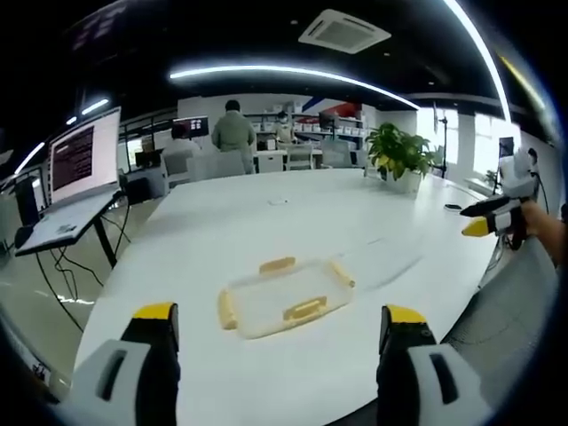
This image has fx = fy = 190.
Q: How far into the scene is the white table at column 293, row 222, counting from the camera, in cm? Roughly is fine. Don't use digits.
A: fifty centimetres
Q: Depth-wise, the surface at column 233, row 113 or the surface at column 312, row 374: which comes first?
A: the surface at column 312, row 374
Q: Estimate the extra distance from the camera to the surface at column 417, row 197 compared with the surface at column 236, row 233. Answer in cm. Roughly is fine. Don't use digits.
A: twenty-six centimetres
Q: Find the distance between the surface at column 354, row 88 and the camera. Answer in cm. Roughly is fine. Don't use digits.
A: four hundred fifty centimetres
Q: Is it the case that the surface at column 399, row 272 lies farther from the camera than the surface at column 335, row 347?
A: yes
